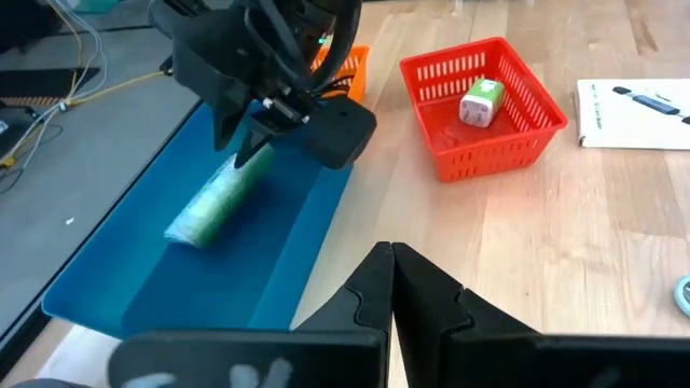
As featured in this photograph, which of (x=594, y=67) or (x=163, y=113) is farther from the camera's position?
(x=163, y=113)

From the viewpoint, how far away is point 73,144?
7.364 ft

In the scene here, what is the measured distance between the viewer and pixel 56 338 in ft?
1.05

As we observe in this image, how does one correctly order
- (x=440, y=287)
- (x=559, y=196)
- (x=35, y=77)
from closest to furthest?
1. (x=440, y=287)
2. (x=559, y=196)
3. (x=35, y=77)

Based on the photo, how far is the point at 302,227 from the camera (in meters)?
0.27

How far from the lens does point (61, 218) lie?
1814 mm

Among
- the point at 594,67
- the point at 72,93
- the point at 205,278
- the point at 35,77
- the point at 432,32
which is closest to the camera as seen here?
the point at 205,278

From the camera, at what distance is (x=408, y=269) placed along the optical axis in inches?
3.29

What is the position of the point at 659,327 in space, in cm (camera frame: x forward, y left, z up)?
(22.6, -20.4, -8.5)

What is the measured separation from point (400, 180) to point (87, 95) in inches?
124.89

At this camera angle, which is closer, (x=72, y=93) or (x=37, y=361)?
(x=37, y=361)

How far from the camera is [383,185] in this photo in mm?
354

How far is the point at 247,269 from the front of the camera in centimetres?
32.2

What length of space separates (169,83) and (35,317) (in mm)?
2525

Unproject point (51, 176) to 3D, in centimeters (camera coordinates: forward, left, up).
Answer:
(207.9, 178.9, 12.8)

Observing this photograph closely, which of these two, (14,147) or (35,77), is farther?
(35,77)

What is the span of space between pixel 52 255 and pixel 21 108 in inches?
67.85

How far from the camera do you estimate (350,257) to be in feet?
1.01

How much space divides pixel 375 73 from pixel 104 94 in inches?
114.05

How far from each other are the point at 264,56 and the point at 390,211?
0.588 feet

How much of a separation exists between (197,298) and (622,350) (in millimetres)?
333

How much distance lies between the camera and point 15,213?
6.297ft

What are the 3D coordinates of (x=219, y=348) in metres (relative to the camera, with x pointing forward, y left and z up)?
(0.036, 0.013, -0.016)
